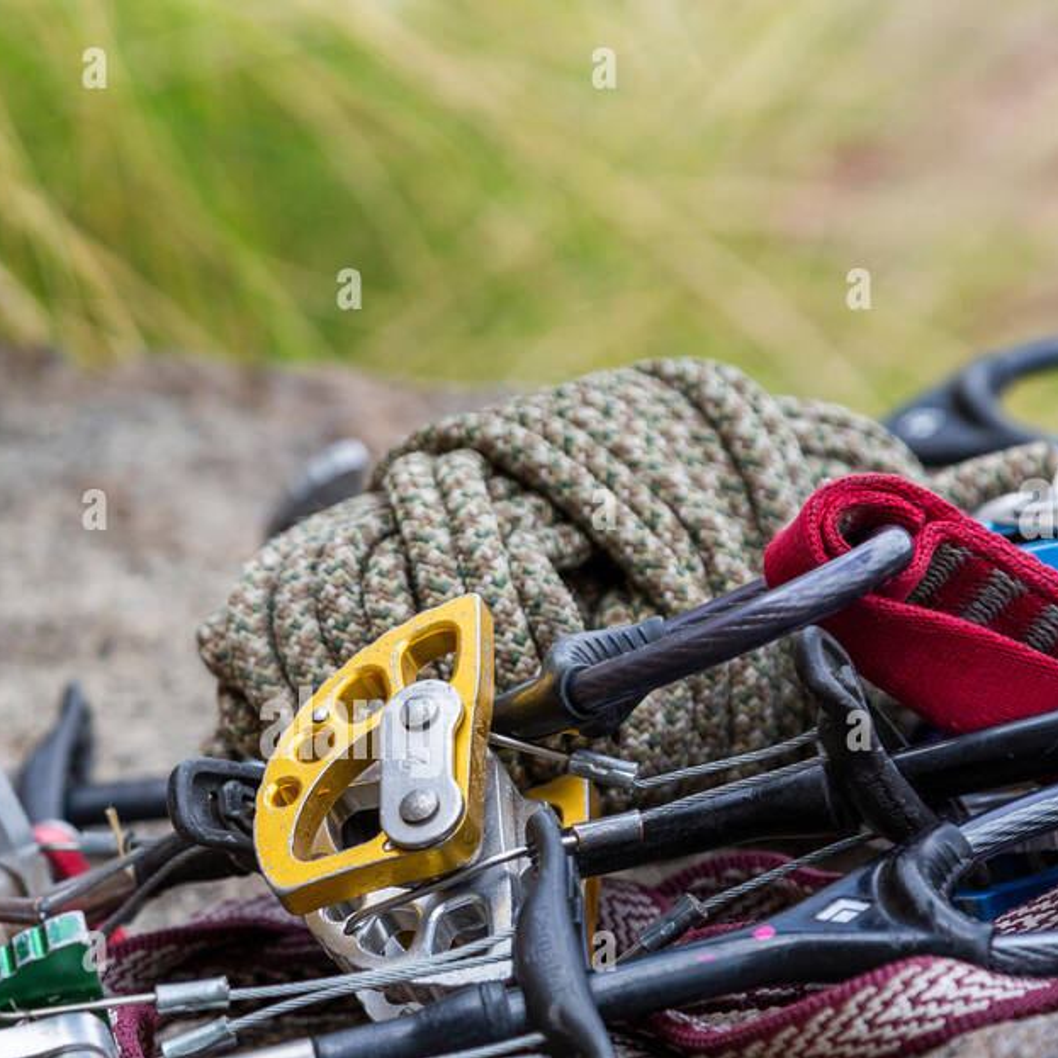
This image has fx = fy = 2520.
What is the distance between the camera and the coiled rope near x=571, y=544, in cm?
44.5 centimeters
